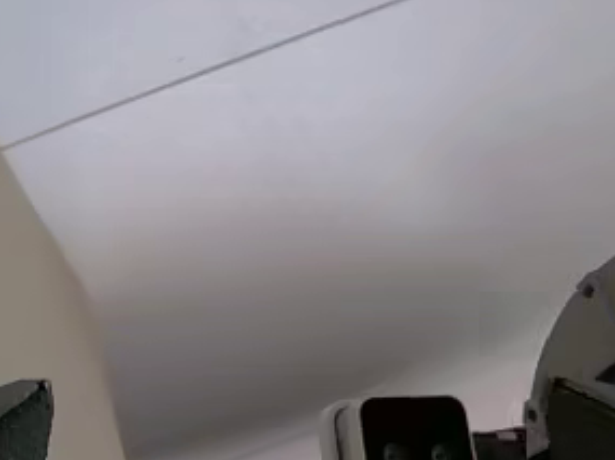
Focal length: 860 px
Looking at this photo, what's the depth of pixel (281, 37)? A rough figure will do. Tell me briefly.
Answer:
Looking through the camera, pixel (281, 37) is about 82 centimetres away.
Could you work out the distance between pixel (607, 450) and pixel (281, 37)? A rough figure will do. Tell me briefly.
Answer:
The distance of pixel (607, 450) from pixel (281, 37) is about 76 centimetres.
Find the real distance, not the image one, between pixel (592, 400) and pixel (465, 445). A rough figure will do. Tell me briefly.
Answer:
The segment joining pixel (592, 400) and pixel (465, 445) has a length of 17 centimetres.
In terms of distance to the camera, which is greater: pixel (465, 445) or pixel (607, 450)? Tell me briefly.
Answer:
Of pixel (465, 445) and pixel (607, 450), the more remote from the camera is pixel (465, 445).
